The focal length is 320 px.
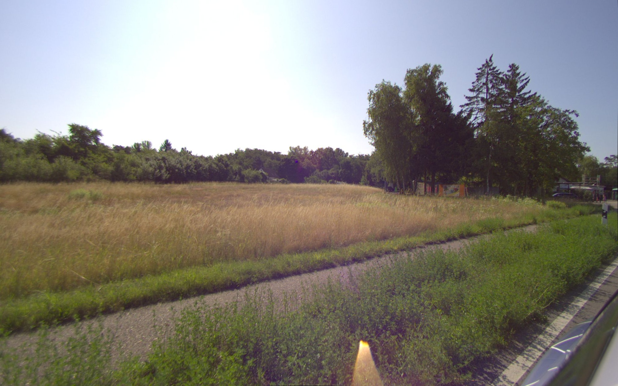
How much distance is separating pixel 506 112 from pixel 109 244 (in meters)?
44.0

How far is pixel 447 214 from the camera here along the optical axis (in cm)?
1512

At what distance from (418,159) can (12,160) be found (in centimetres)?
5149

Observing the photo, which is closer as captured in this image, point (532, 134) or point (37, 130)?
point (532, 134)

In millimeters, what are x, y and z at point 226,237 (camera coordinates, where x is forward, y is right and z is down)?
(6998, -1727, 1008)

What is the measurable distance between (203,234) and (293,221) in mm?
2202

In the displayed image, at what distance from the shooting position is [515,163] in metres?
34.7

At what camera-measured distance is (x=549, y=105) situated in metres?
36.1

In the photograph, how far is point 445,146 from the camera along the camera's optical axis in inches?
1598

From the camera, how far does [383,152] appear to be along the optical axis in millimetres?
44890

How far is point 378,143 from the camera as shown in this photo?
163ft

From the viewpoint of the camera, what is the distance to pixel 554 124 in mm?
33543

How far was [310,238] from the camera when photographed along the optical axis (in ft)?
25.9

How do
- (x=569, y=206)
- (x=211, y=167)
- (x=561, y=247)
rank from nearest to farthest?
(x=561, y=247), (x=569, y=206), (x=211, y=167)

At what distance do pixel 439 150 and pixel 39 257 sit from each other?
40558 mm

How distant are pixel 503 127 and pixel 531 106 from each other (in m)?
9.32

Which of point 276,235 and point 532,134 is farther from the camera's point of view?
point 532,134

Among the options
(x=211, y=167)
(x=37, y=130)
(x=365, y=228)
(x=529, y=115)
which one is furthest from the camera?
(x=211, y=167)

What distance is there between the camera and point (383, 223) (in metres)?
9.69

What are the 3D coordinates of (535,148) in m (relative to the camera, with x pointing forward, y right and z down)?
(34.62, 25.02, -4.31)

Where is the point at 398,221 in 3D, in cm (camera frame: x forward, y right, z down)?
(1059, 310, 102)

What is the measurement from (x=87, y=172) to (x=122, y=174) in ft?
16.3

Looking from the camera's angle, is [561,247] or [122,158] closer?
[561,247]
